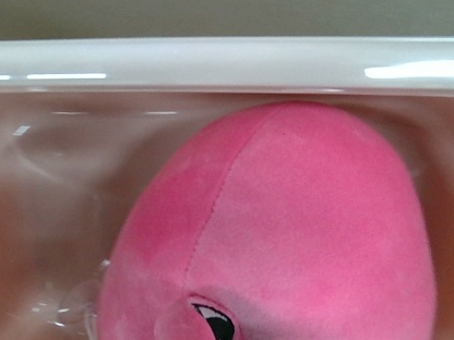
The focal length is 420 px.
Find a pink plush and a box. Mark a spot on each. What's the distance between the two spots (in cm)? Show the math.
Pink plush: at (281, 221), depth ≈ 15.8 cm
Box: at (19, 149), depth ≈ 27.3 cm
Difference across the image ≈ 16.2 cm
Depth difference = 27.3 - 15.8 = 11.5 cm
Straight-line distance = √(difference across the image² + depth difference²) = √(16.2² + 11.5²) = 19.9 cm
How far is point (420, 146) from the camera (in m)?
0.253
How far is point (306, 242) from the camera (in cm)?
15.8
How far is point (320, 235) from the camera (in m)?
0.159
